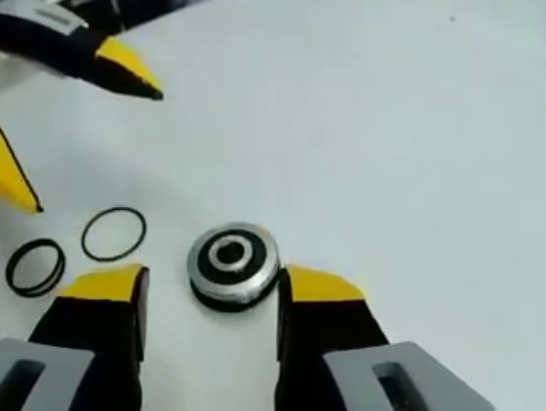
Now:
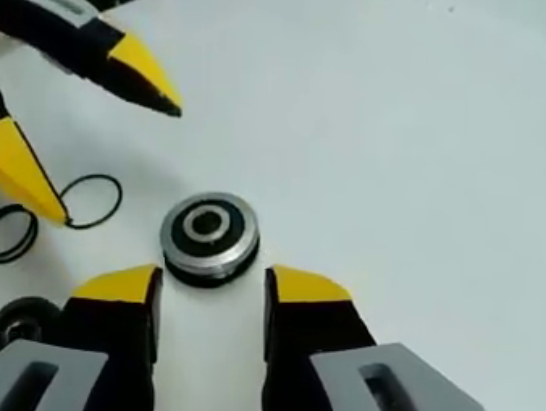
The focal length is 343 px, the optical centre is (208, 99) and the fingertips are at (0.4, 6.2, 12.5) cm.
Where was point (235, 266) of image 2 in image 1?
[258, 292]
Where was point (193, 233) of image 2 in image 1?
[218, 263]
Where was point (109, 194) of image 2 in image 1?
[133, 227]
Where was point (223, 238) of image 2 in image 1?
[247, 267]
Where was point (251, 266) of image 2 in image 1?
[272, 290]
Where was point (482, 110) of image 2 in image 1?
[483, 119]
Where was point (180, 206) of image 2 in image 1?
[204, 237]
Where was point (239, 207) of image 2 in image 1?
[260, 236]
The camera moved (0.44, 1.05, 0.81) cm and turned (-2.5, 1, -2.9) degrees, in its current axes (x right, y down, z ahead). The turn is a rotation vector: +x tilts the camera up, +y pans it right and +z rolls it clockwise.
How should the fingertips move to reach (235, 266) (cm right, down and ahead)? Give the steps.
In image 1: (258, 292)
Lens distortion: too large to triangulate
Depth ≈ 12.7 cm
Right of the camera ≈ 1.1 cm
Down from the camera ≈ 6.8 cm
Offset = (right, down, depth) − fingertips = (1.1, 6.8, 12.7) − (0.4, 6.2, 12.5) = (0.7, 0.6, 0.2) cm
Between the fingers? yes
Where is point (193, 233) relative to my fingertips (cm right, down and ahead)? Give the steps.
In image 1: (218, 263)
Lens distortion: too large to triangulate
Depth ≈ 13.4 cm
Right of the camera ≈ -0.6 cm
Down from the camera ≈ 5.6 cm
Offset = (right, down, depth) − fingertips = (-0.6, 5.6, 13.4) − (0.4, 6.2, 12.5) = (-1.0, -0.6, 0.9) cm
Between the fingers? maybe
